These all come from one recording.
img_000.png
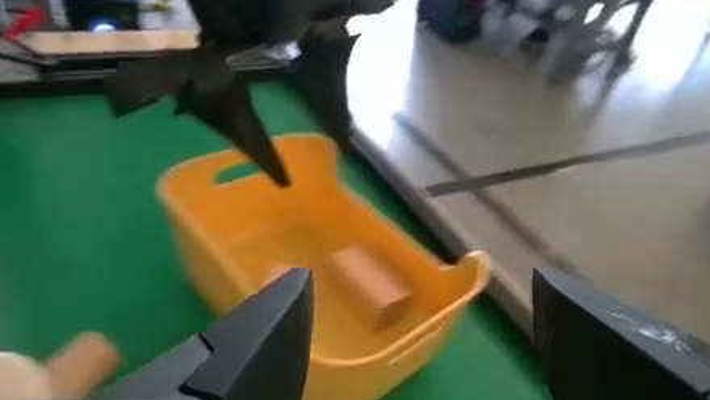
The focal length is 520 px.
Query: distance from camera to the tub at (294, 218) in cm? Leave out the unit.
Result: 43.8
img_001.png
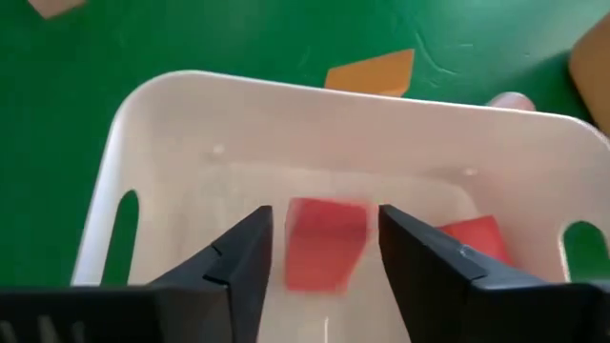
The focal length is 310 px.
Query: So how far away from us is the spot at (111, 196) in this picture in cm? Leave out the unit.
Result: 9.7
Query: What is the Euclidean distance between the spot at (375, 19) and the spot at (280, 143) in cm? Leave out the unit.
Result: 14.1
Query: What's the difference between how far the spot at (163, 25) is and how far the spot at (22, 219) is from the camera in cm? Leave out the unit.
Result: 4.6
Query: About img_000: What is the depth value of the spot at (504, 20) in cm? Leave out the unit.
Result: 360.9
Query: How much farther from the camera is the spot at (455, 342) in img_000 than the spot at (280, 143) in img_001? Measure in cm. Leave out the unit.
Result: 21.5
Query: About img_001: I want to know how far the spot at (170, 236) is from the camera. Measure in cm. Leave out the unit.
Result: 15.6
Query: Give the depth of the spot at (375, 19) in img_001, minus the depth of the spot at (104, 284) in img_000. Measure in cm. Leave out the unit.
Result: -14.3
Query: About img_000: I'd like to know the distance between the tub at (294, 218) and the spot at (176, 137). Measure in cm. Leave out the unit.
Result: 17.9
